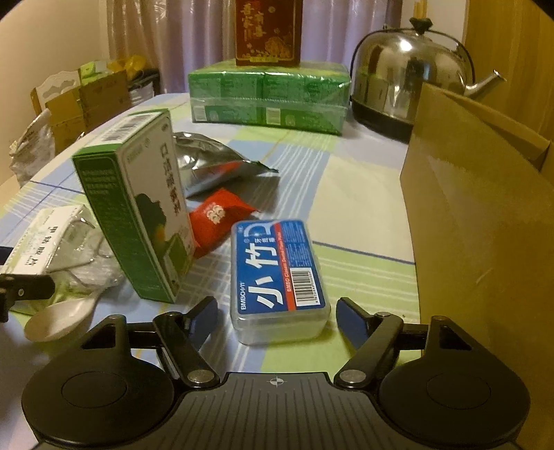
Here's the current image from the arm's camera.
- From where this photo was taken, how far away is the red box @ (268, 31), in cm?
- 32.0 cm
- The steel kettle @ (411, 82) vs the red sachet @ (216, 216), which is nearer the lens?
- the red sachet
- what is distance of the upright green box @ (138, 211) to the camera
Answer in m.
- 0.112 m
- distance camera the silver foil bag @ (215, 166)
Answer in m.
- 0.214 m
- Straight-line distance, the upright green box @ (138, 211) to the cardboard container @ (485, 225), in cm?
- 16.8 cm
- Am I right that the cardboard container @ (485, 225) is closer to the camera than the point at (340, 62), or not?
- yes
